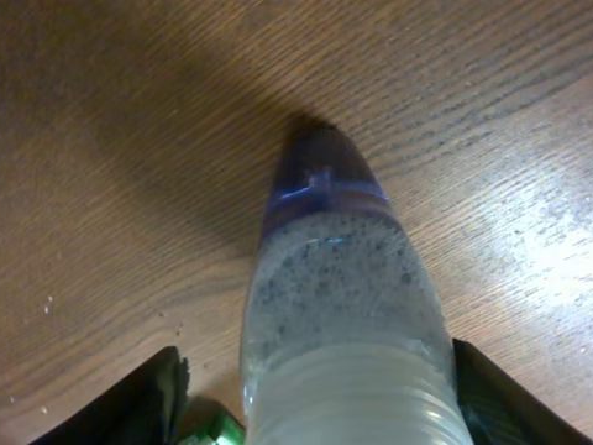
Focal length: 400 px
Looking at this photo, what's the depth of point (552, 140)?
a. 0.28 m b. 0.10 m c. 0.17 m d. 0.47 m
Answer: c
Could you tell me how far apart point (269, 181) and point (412, 366) really are?
a. 0.47 m b. 0.12 m c. 0.24 m d. 0.95 m
Answer: b
Is it the case that point (104, 190) lies farther from the camera than point (200, 425)?
a. No b. Yes
Answer: a
Say the depth of point (120, 404).
a. 0.03 m b. 0.07 m
Answer: b
Where along the depth axis is point (407, 368), counting from the camera?
a. 0.02 m b. 0.12 m c. 0.07 m d. 0.04 m
Answer: c
Checking: how far is point (407, 368) from point (200, 425)?
a. 0.20 m b. 0.12 m
Answer: a
